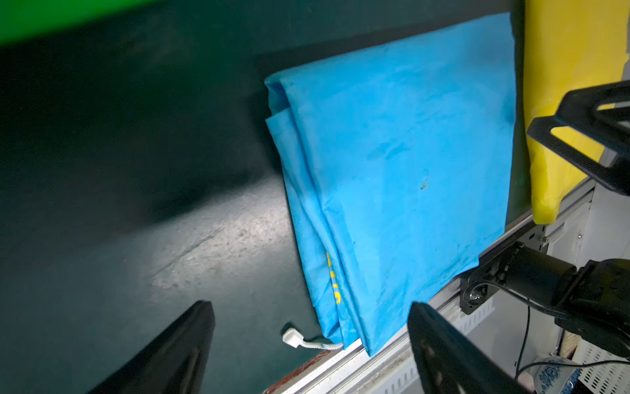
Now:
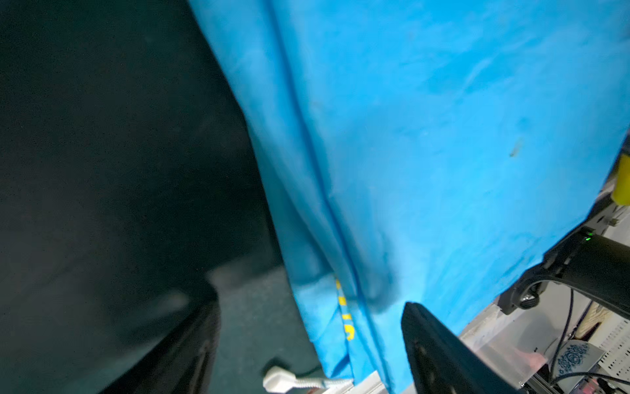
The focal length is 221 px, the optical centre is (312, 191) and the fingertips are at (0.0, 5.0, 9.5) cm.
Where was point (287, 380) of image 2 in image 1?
[298, 336]
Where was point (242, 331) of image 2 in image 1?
[272, 297]
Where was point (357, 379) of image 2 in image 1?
[346, 343]
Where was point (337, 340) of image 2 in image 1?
[330, 305]
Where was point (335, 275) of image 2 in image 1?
[327, 258]
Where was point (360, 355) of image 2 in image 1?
[346, 318]
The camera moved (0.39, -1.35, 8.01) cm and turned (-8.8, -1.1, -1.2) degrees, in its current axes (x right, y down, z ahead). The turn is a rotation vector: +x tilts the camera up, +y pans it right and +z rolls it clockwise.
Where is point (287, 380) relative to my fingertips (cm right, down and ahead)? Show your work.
Same point in image 1: (298, 336)
Lens distortion: small
Corrected for the turn = (298, 336) rotated by (8.8, 1.1, 1.2) degrees = (301, 291)
Shift in y = 291 - 380 = -89 px
Pixels from centre = 291 - 191 = 100 px
Depth = (focal length * move down - pixels from centre * move ahead) / shift = (221 * (-1.35) - 100 * 8.01) / (-89) = (-298.35 - 801) / (-89) = -1099.35 / (-89) = 12.4 cm
Right of the camera: about -1.4 cm
Down from the camera: about 9.9 cm
From the fingertips = (right, down, depth) - fingertips = (-1.4, 9.9, 12.4) - (0.0, 5.0, 9.5) = (-1.4, 4.9, 2.9) cm
Between the fingers? no
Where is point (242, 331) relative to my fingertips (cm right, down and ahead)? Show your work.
Same point in image 1: (272, 297)
Lens distortion: small
Corrected for the turn = (272, 297) rotated by (8.8, 1.1, 1.2) degrees = (277, 257)
Shift in y = 257 - 331 = -74 px
Pixels from centre = 257 - 191 = 66 px
Depth = (focal length * move down - pixels from centre * move ahead) / shift = (221 * (-1.35) - 66 * 8.01) / (-74) = (-298.35 - 528.66) / (-74) = -827.01 / (-74) = 11.2 cm
Right of the camera: about -3.5 cm
Down from the camera: about 6.6 cm
From the fingertips = (right, down, depth) - fingertips = (-3.5, 6.6, 11.2) - (0.0, 5.0, 9.5) = (-3.5, 1.6, 1.7) cm
Between the fingers? no
